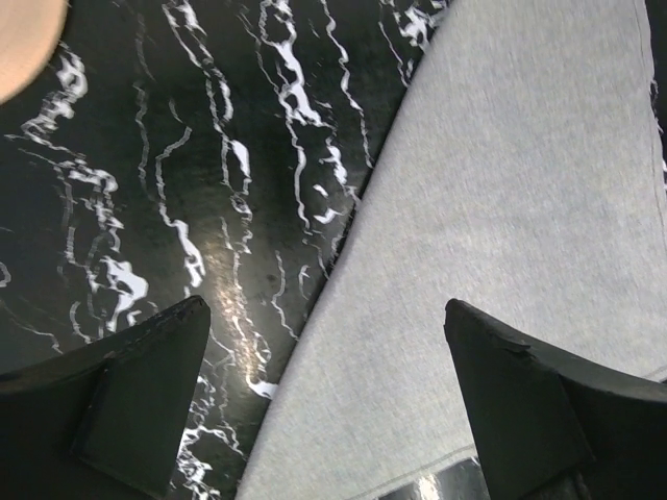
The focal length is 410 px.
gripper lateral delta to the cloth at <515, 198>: Right 0.147 m.
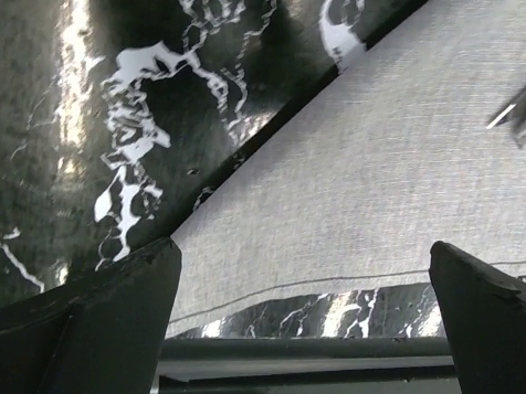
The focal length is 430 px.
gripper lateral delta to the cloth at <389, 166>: Right 0.040 m.
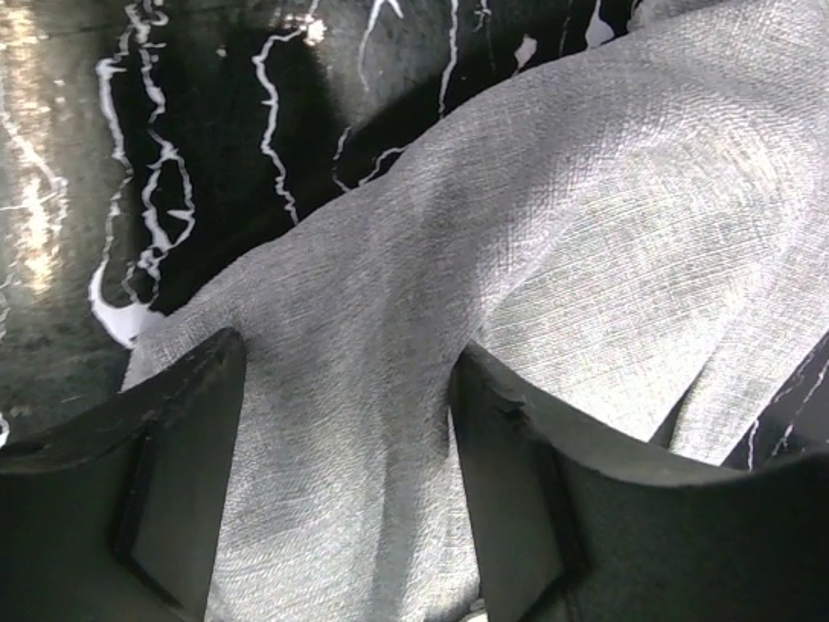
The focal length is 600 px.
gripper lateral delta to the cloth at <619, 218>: Right 0.073 m.
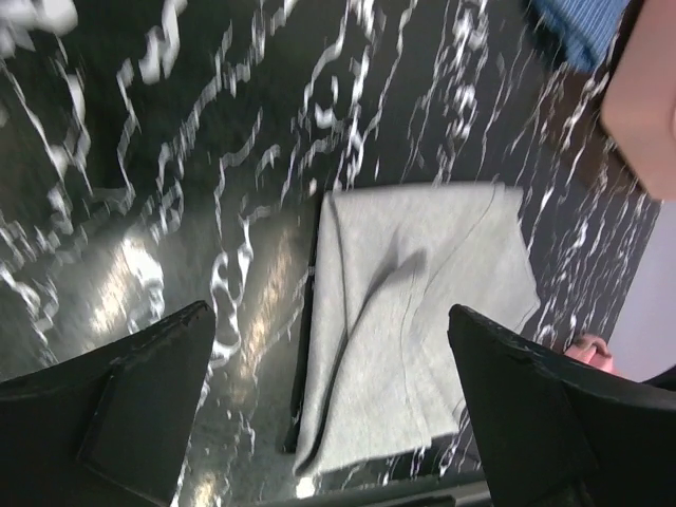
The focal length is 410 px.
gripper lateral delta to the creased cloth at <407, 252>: Right 0.061 m.
